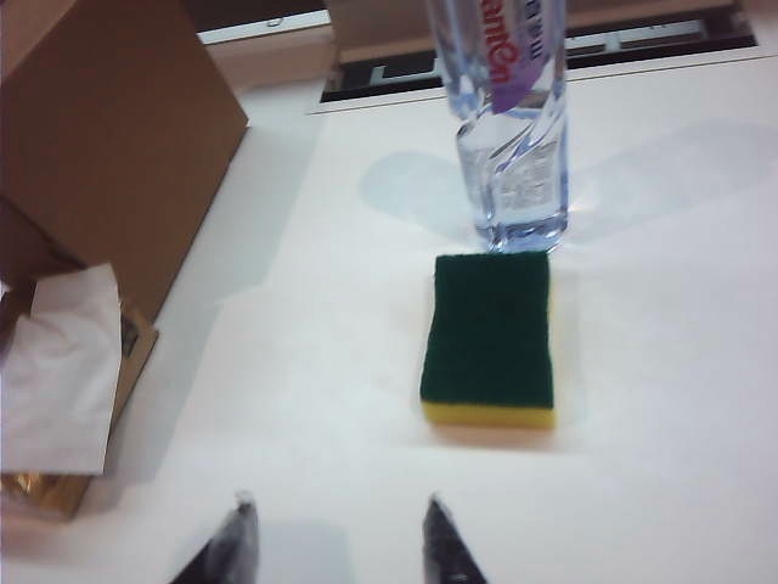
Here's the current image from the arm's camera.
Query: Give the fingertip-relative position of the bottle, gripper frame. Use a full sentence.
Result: Go 51 millimeters to the right, 45 millimeters up and 201 millimeters forward.
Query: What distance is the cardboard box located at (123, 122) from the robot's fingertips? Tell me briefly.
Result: My estimate: 374 millimeters.
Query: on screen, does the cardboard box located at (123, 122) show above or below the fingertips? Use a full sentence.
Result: In the image, the cardboard box located at (123, 122) is above the fingertips.
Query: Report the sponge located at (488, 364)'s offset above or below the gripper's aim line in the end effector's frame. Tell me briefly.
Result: Move 106 millimeters down.
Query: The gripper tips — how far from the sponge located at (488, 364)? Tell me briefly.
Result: About 208 millimeters straight-line.
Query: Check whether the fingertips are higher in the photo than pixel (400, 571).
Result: Yes.
